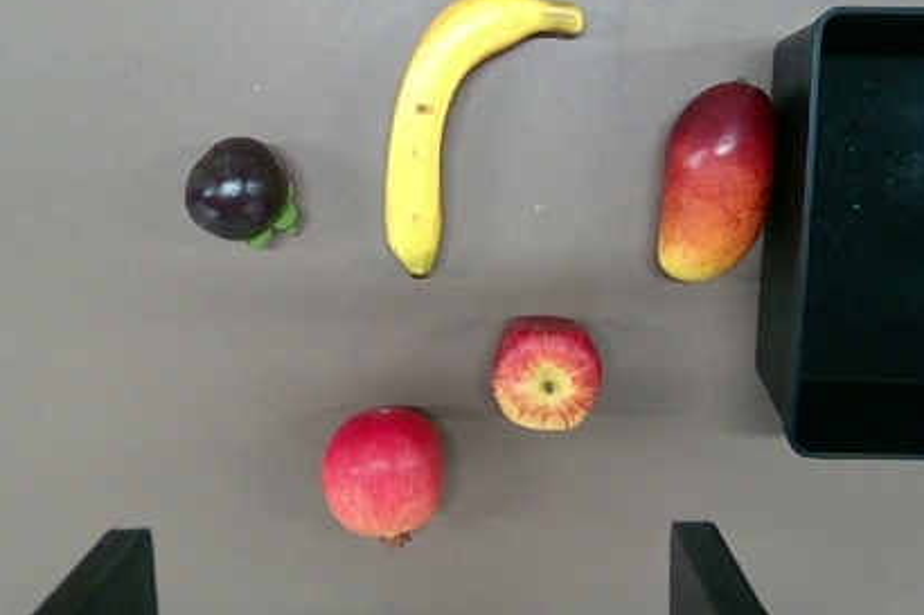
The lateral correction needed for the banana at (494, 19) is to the right.
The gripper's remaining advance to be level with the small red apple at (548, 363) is three hundred forty-five millimetres.
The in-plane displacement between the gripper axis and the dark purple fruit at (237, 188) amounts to one hundred twenty-seven millimetres left and forty-seven millimetres up.
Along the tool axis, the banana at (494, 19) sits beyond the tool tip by three hundred sixty-two millimetres.
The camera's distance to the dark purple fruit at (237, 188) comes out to five hundred seven millimetres.
